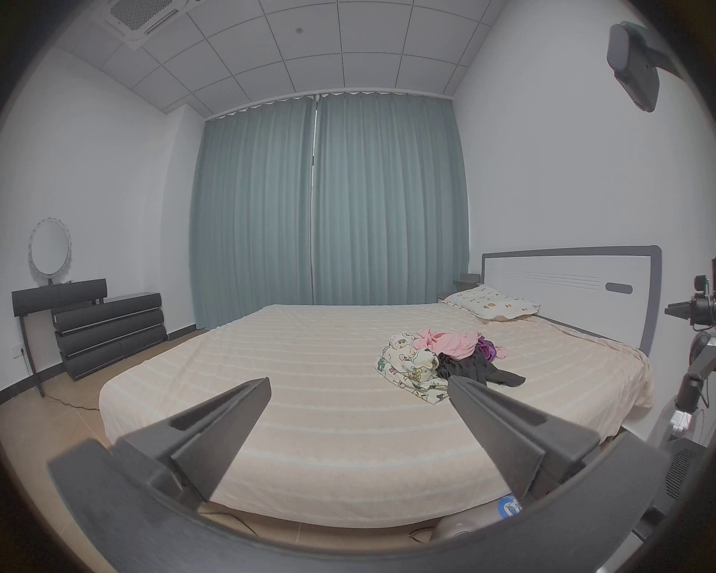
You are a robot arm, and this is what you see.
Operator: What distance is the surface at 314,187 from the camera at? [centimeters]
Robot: 187.4 centimeters
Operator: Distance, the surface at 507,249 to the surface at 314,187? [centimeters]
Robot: 190.2 centimeters
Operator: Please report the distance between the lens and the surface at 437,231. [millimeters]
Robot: 1927 millimeters
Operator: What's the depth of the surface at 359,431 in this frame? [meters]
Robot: 0.346 meters
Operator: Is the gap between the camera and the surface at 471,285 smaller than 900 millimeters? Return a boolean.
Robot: false
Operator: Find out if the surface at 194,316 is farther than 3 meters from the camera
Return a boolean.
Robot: false
